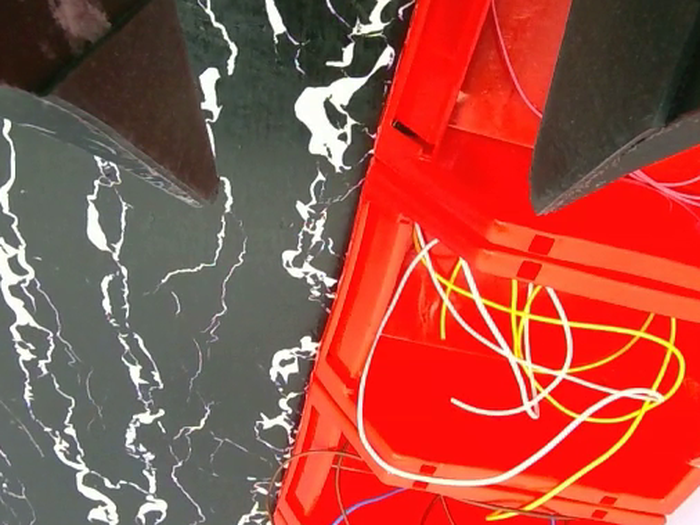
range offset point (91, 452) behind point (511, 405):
10.0 centimeters
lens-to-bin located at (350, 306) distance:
24.2 centimeters
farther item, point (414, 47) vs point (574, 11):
point (414, 47)
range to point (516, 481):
24.2 centimeters
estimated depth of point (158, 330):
30.7 centimeters
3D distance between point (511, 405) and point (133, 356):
21.5 centimeters
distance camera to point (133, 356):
31.9 centimeters
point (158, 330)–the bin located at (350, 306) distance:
12.8 centimeters
